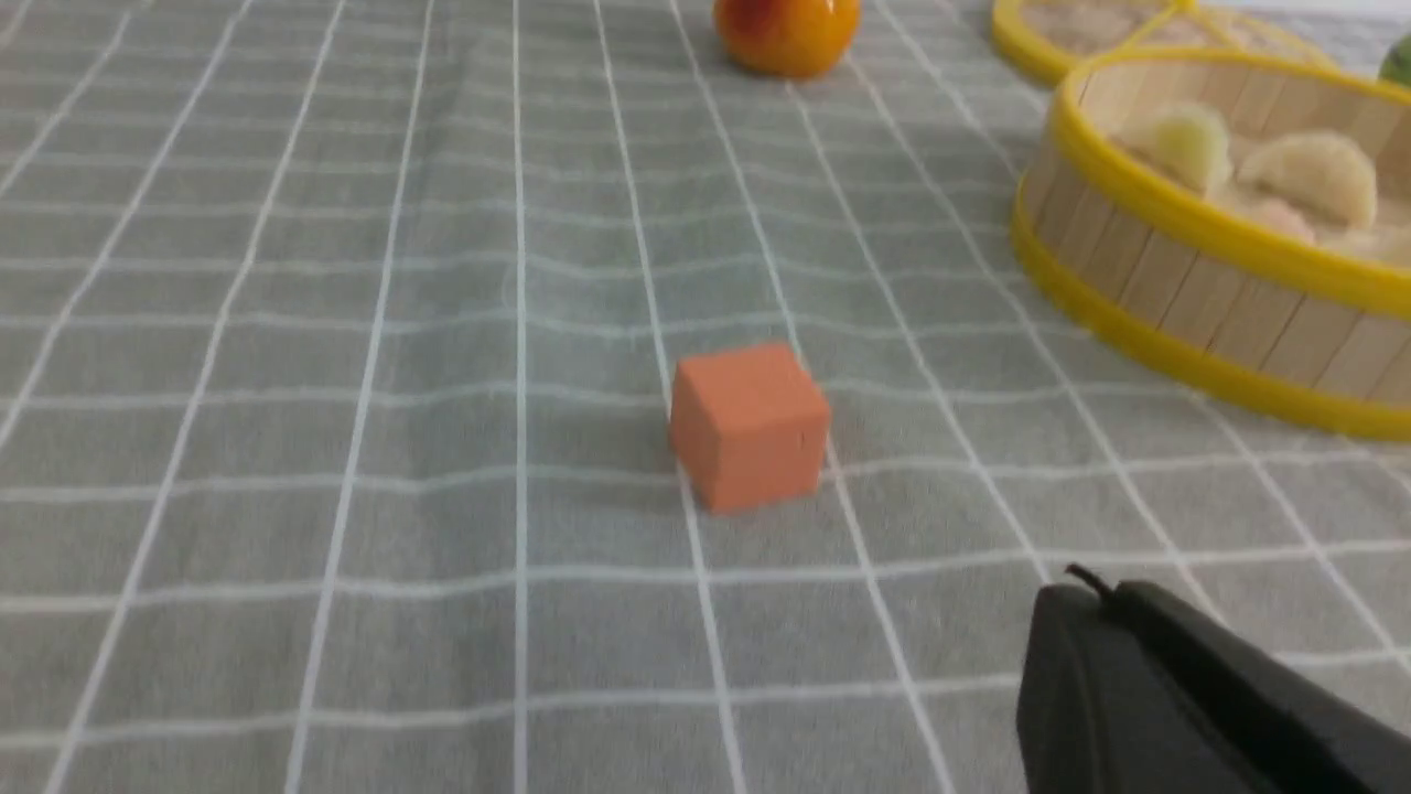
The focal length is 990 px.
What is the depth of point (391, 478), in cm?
29.1
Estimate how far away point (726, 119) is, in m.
0.51
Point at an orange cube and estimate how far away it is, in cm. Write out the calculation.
Location: (752, 415)
Edges: (735, 350), (764, 503)
Apparent span = √((764 − 735)² + (503 − 350)²) = 156 px
Physical span ≈ 4.6 cm
Depth = focal length × physical span / apparent span = 990 × 4.6 / 156 = 29.2 cm
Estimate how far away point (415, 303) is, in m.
0.35
